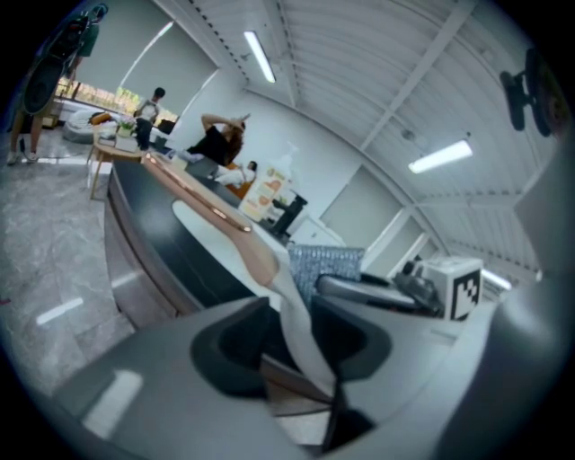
Q1. Out of the surface at (x=226, y=316) and the handle at (x=208, y=204), which is closer in?
A1. The surface at (x=226, y=316)

Q2. Work out how far the surface at (x=279, y=109) is from the camera's viewpoint.
A2. Approx. 272.4 cm

Q3. What depth does the camera see the surface at (x=219, y=272) at?
A3. Approx. 20.0 cm

Q4. which one is more distant the surface at (x=378, y=149) or the surface at (x=209, y=279)
A4. The surface at (x=378, y=149)

Q5. Can you tell how far the surface at (x=366, y=279) is from the camera?
A5. Approx. 16.6 cm

Q6. What's the camera's distance to the surface at (x=323, y=107)?
A6. Approx. 228.8 cm

Q7. Next, the distance between the surface at (x=226, y=316) and the handle at (x=208, y=204).
A7. Approx. 9.3 cm

